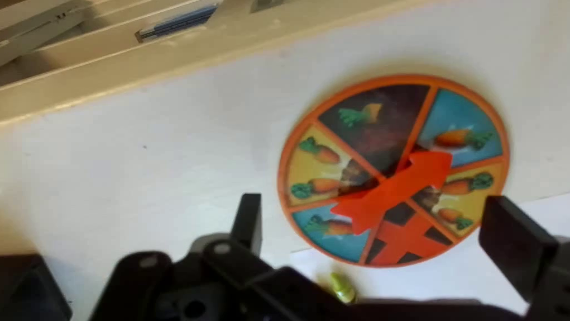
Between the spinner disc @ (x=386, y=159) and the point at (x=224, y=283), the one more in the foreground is the point at (x=224, y=283).
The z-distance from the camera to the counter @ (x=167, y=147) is 16.6 cm.
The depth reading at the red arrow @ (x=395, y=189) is 17.2 cm.
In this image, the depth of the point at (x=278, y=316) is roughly 8.5 cm.
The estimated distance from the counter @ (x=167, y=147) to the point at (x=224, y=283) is 7.9 cm.
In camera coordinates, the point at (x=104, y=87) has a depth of 15.8 cm.
